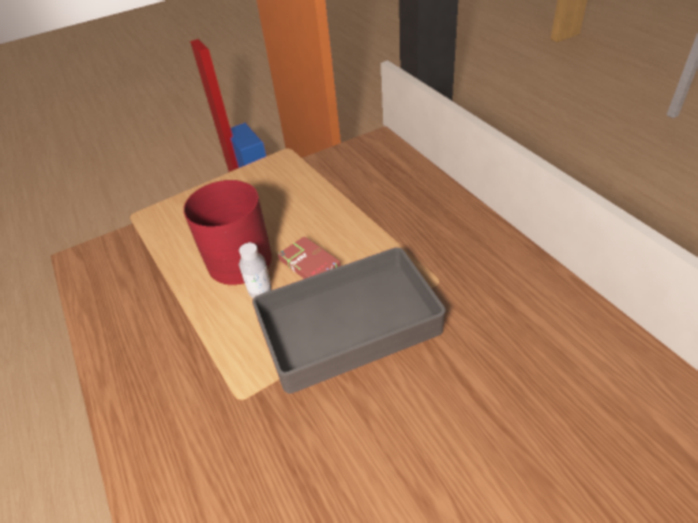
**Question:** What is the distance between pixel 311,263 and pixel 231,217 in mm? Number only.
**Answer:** 199

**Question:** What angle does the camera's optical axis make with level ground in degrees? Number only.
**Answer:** 45

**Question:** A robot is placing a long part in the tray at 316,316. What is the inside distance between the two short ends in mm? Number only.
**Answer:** 281

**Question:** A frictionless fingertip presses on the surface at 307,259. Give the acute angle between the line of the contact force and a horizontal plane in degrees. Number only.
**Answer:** 90

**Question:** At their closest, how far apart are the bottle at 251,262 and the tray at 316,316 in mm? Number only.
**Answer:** 38

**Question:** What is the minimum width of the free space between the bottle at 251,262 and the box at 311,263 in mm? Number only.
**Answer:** 51

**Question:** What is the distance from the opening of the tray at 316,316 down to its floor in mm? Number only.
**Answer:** 47

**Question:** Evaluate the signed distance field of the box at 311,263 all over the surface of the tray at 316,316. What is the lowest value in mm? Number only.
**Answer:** 18

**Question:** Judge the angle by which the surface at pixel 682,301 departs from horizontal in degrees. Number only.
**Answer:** 90

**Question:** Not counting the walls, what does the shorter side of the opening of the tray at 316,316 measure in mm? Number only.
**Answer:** 170

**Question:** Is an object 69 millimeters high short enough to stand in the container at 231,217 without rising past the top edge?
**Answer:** Yes.

